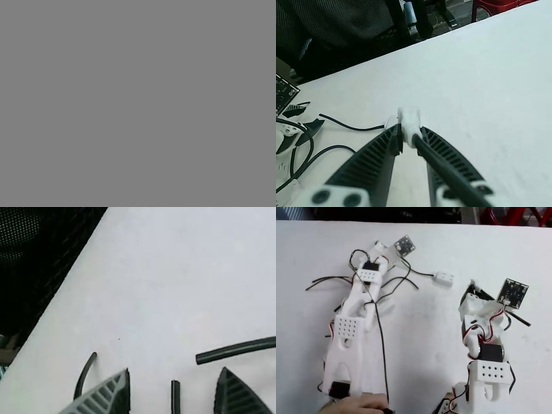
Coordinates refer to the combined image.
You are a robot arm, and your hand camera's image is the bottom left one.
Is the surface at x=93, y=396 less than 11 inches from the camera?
yes

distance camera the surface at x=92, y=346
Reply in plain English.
Along the camera's viewing axis, the surface at x=92, y=346 is 18.9 centimeters out.

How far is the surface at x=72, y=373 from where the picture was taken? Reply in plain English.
Relative to the camera, the surface at x=72, y=373 sits at a depth of 19.4 centimeters.

